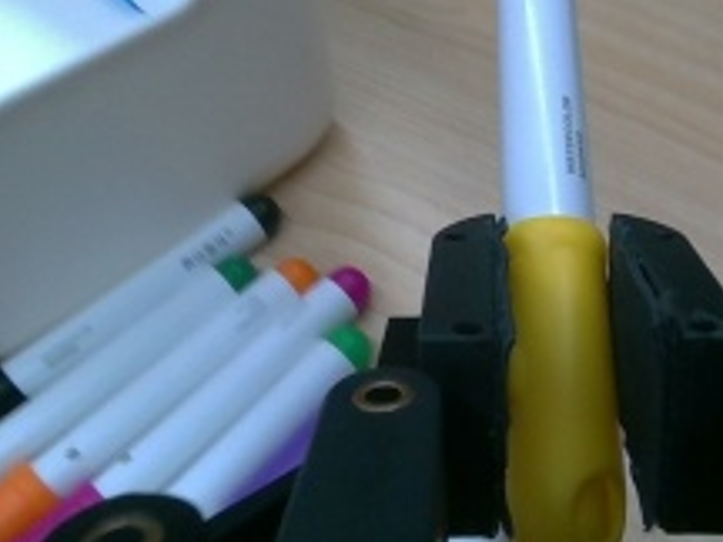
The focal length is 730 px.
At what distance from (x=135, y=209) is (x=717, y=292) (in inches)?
6.94

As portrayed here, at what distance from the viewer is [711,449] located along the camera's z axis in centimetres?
7.3

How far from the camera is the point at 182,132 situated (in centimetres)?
21.2

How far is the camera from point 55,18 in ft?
1.086

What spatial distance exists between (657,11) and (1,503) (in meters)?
0.283

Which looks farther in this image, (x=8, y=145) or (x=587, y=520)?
(x=8, y=145)

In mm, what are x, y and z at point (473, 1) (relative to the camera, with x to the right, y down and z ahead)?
(49, -118, 307)

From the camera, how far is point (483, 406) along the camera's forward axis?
7.5cm

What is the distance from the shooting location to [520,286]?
0.100m

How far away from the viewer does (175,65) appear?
197mm

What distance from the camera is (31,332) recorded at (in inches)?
8.94

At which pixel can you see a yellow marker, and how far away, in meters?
(543, 88), 0.117 meters

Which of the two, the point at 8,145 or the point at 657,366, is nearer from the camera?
the point at 657,366

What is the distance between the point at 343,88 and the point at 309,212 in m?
0.062

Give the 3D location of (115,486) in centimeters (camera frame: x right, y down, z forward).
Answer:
(-5.9, 5.3, 19.8)

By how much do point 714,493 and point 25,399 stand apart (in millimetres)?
195

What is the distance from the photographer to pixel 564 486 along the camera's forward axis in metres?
0.085
